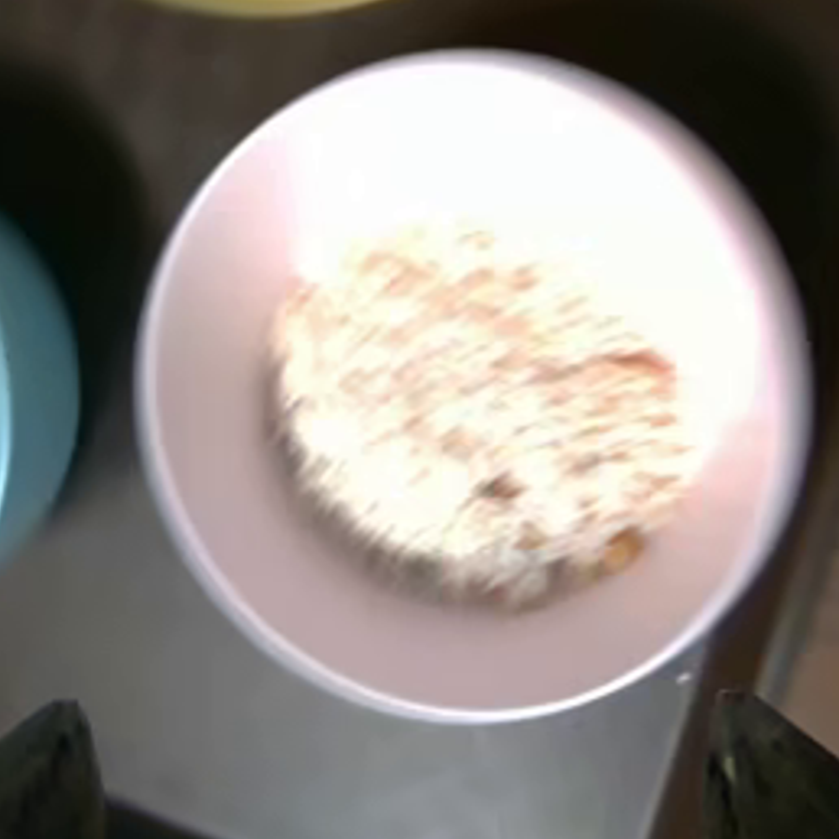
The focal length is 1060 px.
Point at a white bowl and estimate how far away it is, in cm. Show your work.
Position in the image: (495, 134)
Endpoints: (236, 150), (710, 624)
Apparent size = √((710 - 236)² + (624 - 150)²) = 670 px
Actual size ≈ 13.4 cm
Depth = focal length × actual size / apparent size = 1060 × 13.4 / 670 = 21.2 cm
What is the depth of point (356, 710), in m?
0.257
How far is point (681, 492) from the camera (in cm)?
22.2
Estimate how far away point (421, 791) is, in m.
0.254
